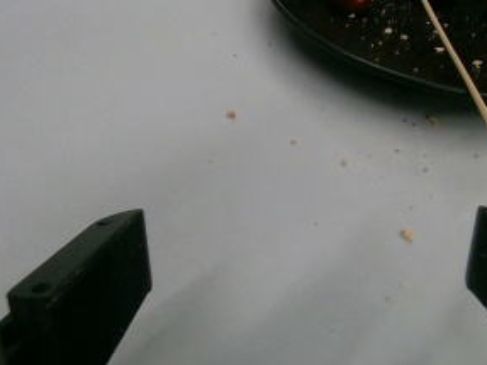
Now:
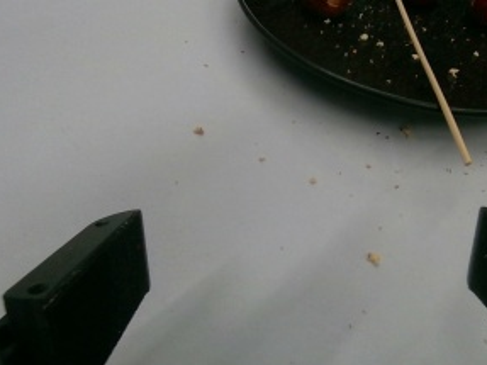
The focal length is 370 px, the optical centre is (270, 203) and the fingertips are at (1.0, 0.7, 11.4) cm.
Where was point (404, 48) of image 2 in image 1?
[428, 42]
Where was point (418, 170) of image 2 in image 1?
[445, 155]
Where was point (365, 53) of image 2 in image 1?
[390, 45]
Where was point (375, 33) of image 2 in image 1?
[399, 27]
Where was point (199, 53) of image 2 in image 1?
[227, 44]
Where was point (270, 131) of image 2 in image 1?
[300, 117]
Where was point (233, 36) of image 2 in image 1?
[260, 29]
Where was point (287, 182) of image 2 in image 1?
[318, 164]
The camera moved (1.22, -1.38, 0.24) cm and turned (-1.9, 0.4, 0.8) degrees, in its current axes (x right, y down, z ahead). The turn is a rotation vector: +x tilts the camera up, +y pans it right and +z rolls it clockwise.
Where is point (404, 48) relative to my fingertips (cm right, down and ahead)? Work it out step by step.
Same point in image 1: (428, 42)
Lens distortion: small
Corrected for the turn = (428, 42) rotated by (1.9, -0.4, -0.8) degrees = (425, 25)
Disparity in y = 25 - 48 = -23 px
Pixels from centre = 25 - 203 = -178 px
Depth = (focal length * move down - pixels from centre * move ahead) / disparity = (370 * (-1.38) - (-178) * 0.24) / (-23) = (-510.6 - (-42.72)) / (-23) = -467.88 / (-23) = 20.3 cm
Right of the camera ≈ 7.5 cm
Down from the camera ≈ -8.6 cm
Offset = (right, down, depth) - fingertips = (7.5, -8.6, 20.3) - (1.0, 0.7, 11.4) = (6.5, -9.3, 8.9) cm
Would the fingertips close on that exact spot? no
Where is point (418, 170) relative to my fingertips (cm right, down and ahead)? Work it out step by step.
Same point in image 1: (445, 155)
Lens distortion: small
Corrected for the turn = (445, 155) rotated by (1.9, -0.4, -0.8) degrees = (442, 140)
Disparity in y = 140 - 170 = -30 px
Pixels from centre = 140 - 203 = -63 px
Depth = (focal length * move down - pixels from centre * move ahead) / disparity = (370 * (-1.38) - (-63) * 0.24) / (-30) = (-510.6 - (-15.12)) / (-30) = -495.48 / (-30) = 16.5 cm
Right of the camera = (x - centre x) * depth / focal length = (418 - 270) * 16.5 / 370 = 6.6 cm
Down from the camera = (y - centre y) * depth / focal length = (170 - 203) * 16.5 / 370 = -1.5 cm
Offset = (right, down, depth) - fingertips = (6.6, -1.5, 16.5) - (1.0, 0.7, 11.4) = (5.6, -2.2, 5.1) cm
Would the fingertips close on that exact spot? no
